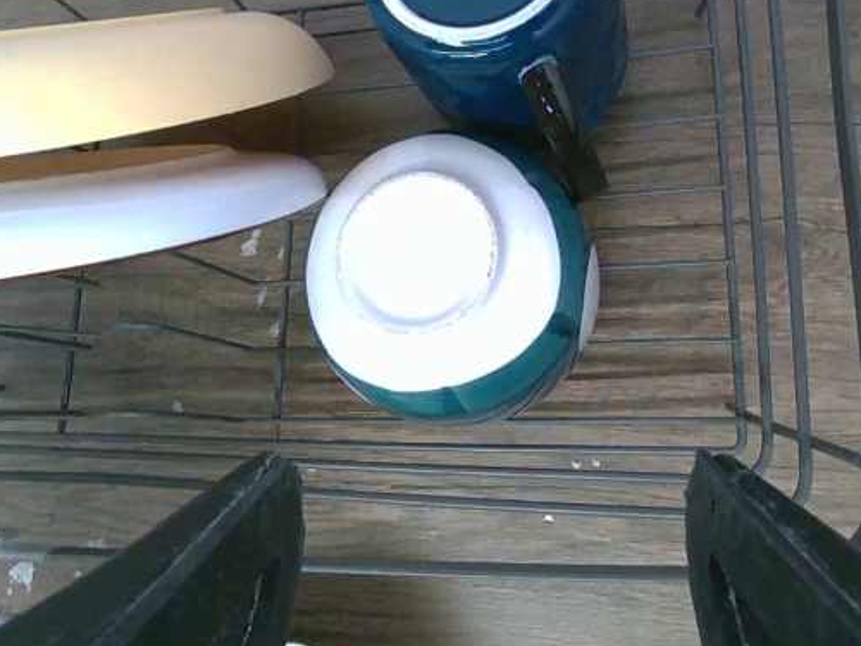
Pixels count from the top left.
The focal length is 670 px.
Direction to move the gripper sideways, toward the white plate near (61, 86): left.
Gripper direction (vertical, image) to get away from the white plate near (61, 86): down.
